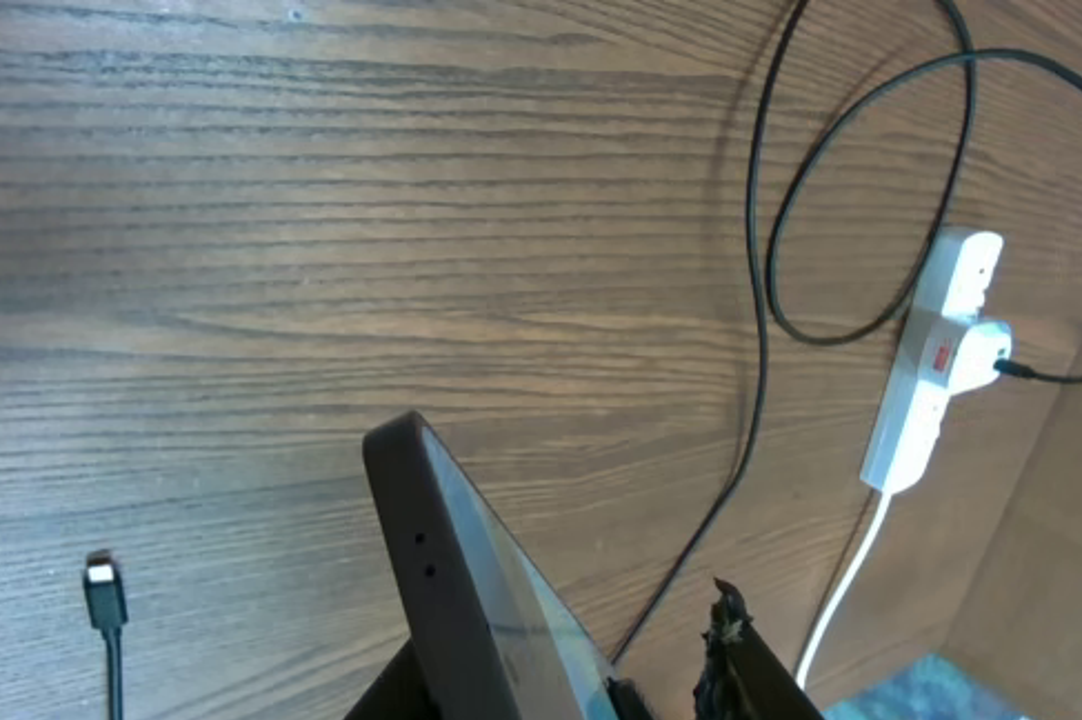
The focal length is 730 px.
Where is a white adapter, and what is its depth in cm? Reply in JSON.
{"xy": [954, 343], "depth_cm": 48.6}
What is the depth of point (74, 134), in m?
0.211
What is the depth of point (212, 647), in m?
0.307
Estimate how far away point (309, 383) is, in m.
0.284
